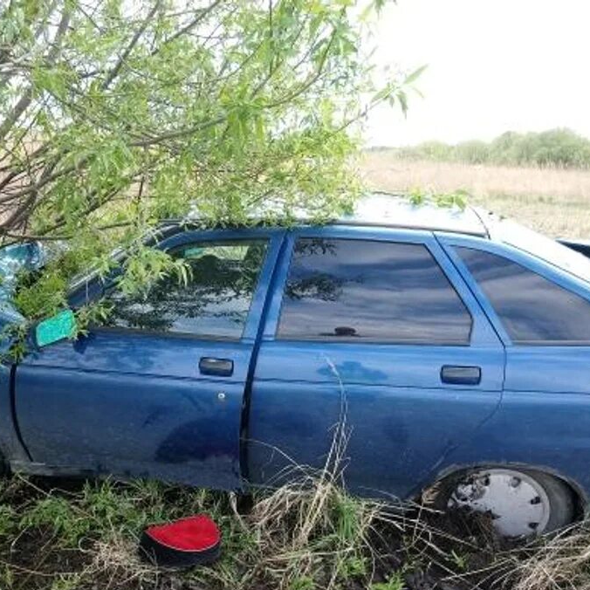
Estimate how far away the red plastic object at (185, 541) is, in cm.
301.0
